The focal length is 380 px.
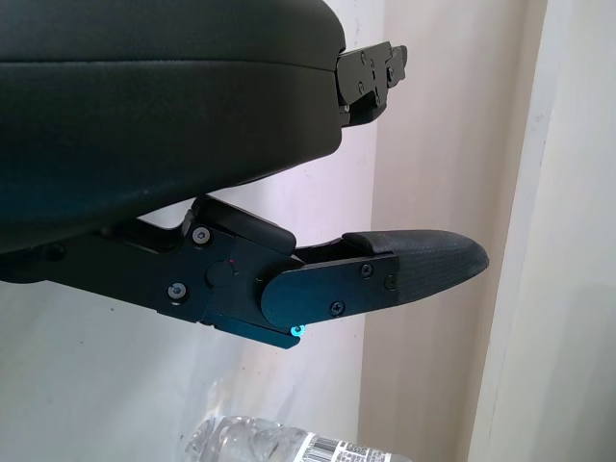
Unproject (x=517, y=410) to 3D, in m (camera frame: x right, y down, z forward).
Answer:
(0.337, 0.291, 0.600)

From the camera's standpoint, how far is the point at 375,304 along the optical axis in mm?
106

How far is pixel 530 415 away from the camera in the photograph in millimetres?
601

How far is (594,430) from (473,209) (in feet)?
1.33

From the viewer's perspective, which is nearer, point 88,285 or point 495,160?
point 88,285

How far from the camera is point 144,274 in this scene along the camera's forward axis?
0.09m

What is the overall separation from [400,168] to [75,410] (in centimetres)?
52.3

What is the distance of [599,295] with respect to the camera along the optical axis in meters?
0.54

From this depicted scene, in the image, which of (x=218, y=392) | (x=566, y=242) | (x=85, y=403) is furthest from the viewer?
(x=566, y=242)

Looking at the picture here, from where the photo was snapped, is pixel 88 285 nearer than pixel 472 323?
Yes

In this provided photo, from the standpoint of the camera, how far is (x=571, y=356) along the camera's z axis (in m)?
0.57

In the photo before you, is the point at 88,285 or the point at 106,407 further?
the point at 106,407

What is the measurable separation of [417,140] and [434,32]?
14.9 cm

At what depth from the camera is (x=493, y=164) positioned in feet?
1.77

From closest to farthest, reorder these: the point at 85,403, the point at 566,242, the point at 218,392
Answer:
the point at 85,403, the point at 218,392, the point at 566,242

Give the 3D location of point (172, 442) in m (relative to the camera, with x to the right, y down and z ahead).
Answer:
(-0.071, 0.112, 0.197)

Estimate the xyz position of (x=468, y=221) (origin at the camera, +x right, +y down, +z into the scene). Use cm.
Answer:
(24.3, -1.1, 56.9)

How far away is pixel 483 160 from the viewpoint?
54.3 centimetres

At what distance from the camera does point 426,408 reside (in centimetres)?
66.6

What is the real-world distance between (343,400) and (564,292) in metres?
0.36

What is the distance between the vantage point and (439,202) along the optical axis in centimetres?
57.7

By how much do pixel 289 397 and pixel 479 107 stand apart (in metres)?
0.46

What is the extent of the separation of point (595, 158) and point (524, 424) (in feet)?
1.40
